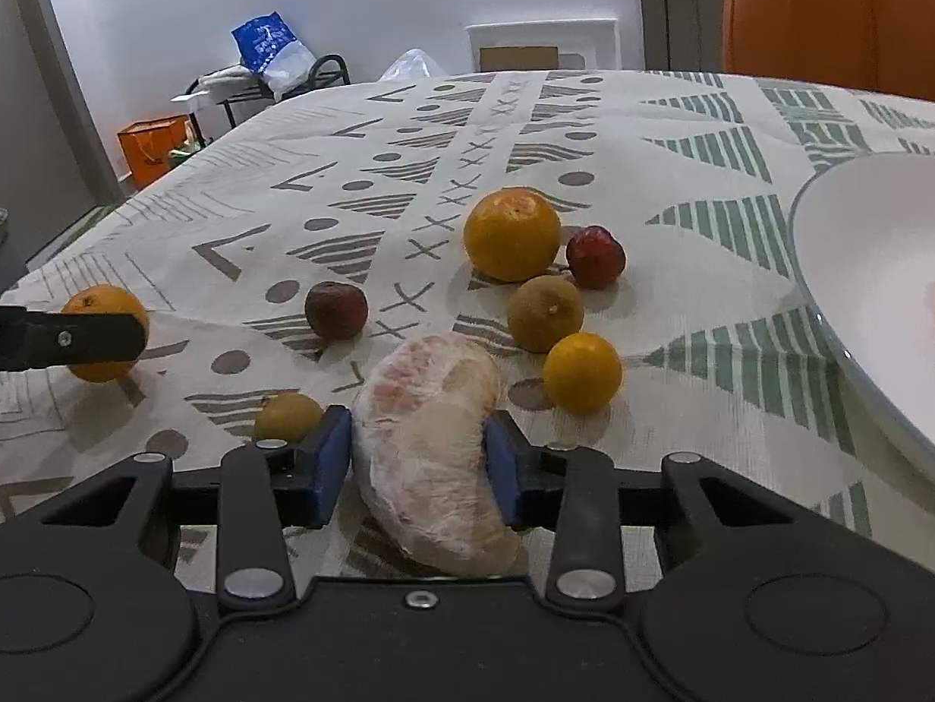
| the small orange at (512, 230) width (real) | 4.0 cm |
